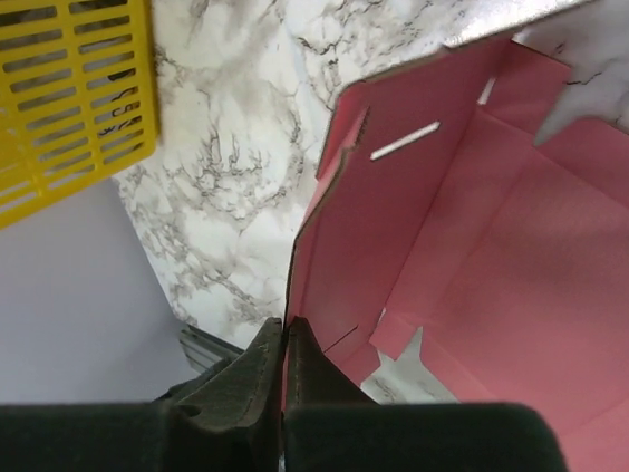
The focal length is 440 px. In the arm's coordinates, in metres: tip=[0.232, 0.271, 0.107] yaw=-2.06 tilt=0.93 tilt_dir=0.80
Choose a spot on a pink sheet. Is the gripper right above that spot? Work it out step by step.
Pink sheet: pixel (515, 248)
Spot straight below the gripper: (449, 239)
Gap right in the picture ≈ 0.028 m
Gap up in the picture ≈ 0.008 m (as if seen from straight overhead; perspective puts the point's pixel below the landing spot)
Picture right, in the arm's axes = (cos(yaw), sin(yaw)) = (cos(-2.06), sin(-2.06)) = (-0.470, -0.883)
Picture up, in the arm's axes = (-sin(yaw), cos(yaw)) = (0.883, -0.470)
Move = gap right * picture right + gap up * picture up = 0.028 * (-0.470, -0.883) + 0.008 * (0.883, -0.470) = (-0.006, -0.028) m
Goal = tip + move = (0.232, 0.271) + (-0.006, -0.028) = (0.226, 0.243) m
Distance to move = sqrt((-0.006)^2 + (-0.028)^2) = 0.029 m
Lined up (within 0.02 m)? 0.029 >= 0.02, so no
